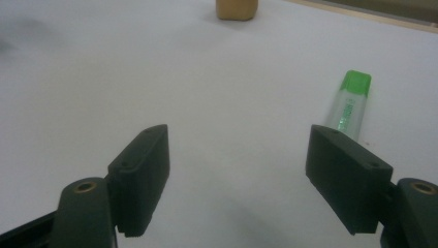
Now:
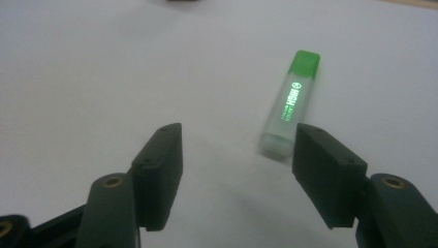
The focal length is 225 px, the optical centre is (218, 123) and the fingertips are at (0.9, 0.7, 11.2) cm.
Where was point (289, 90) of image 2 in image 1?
[343, 106]
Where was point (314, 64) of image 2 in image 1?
[366, 84]
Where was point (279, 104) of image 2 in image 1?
[334, 118]
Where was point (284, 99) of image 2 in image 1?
[339, 114]
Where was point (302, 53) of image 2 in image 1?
[353, 73]
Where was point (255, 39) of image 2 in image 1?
[305, 58]
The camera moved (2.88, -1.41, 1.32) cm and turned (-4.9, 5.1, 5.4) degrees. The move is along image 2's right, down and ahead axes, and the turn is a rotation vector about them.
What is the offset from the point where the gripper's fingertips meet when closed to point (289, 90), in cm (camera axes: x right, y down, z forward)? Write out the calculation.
In image 1: (343, 106)
Lens distortion: small
With the camera's turn undone = (343, 106) rotated by (4.9, -5.1, -5.4) degrees = (316, 77)
Disparity in x = 316 - 289 = 27 px
Pixels from centre = 316 - 218 = 98 px
Depth = (focal length × move right - pixels from centre × move ahead) / disparity = (225 × 2.88 - 98 × 1.32) / 27 = (648 - 129.36) / 27 = 518.64 / 27 = 19.2 cm
Right of the camera = (x - centre x) × depth / focal length = (289 - 218) × 19.2 / 225 = 6.1 cm
Down from the camera = (y - centre y) × depth / focal length = (90 - 123) × 19.2 / 225 = -2.8 cm
From the fingertips = (right, down, depth) - fingertips = (6.1, -2.8, 19.2) - (0.9, 0.7, 11.2) = (5.2, -3.5, 8.0) cm
Between the fingers? no
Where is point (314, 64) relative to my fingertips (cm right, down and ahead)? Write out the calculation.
In image 1: (366, 84)
Lens distortion: small
With the camera's turn undone = (366, 84) rotated by (4.9, -5.1, -5.4) degrees = (337, 54)
Disparity in x = 337 - 314 = 23 px
Pixels from centre = 337 - 218 = 119 px
Depth = (focal length × move right - pixels from centre × move ahead) / disparity = (225 × 2.88 - 119 × 1.32) / 23 = (648 - 157.08) / 23 = 490.92 / 23 = 21.3 cm
Right of the camera = (x - centre x) × depth / focal length = (314 - 218) × 21.3 / 225 = 9.1 cm
Down from the camera = (y - centre y) × depth / focal length = (64 - 123) × 21.3 / 225 = -5.6 cm
From the fingertips = (right, down, depth) - fingertips = (9.1, -5.6, 21.3) - (0.9, 0.7, 11.2) = (8.2, -6.3, 10.1) cm
Between the fingers? no
